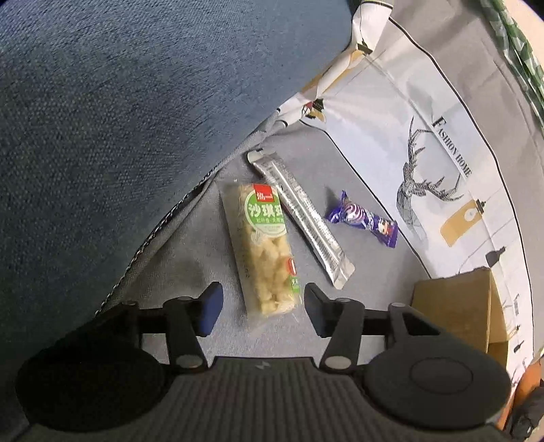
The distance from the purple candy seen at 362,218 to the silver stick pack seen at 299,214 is 87mm.
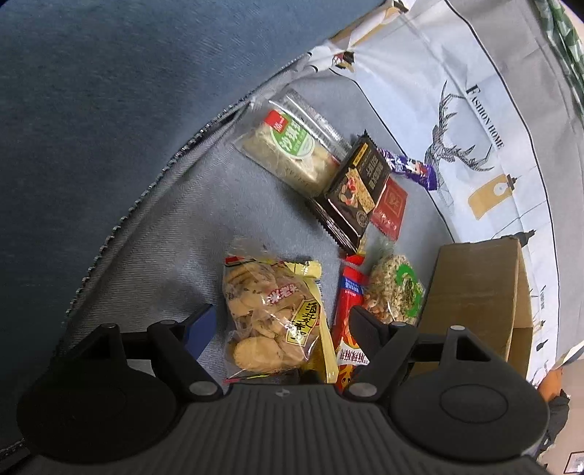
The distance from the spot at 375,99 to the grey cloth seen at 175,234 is 335mm.
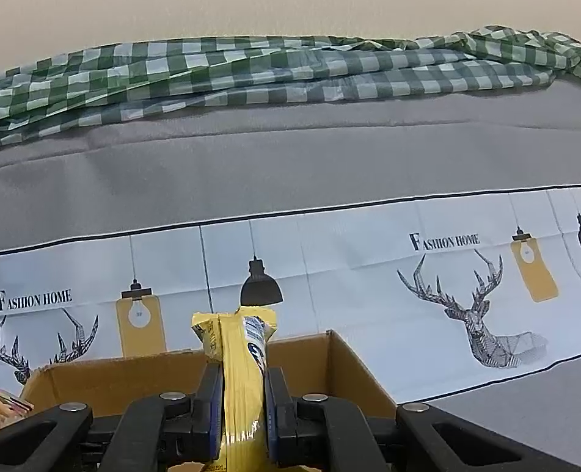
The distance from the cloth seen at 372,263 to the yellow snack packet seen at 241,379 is 544mm.
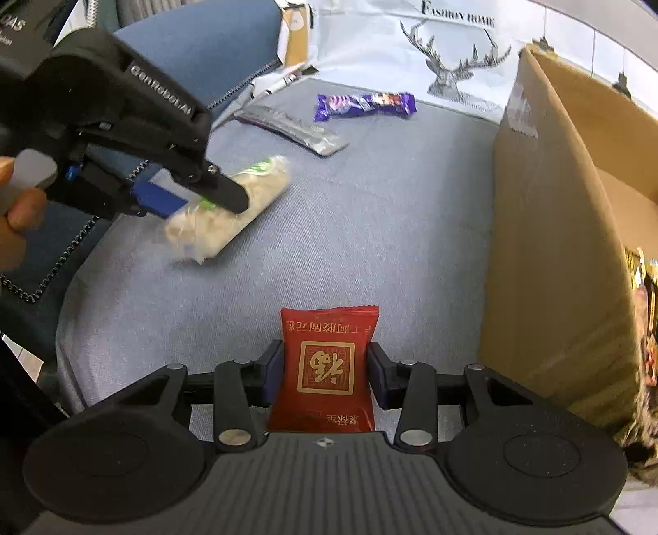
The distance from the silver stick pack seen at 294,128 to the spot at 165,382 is 301mm.
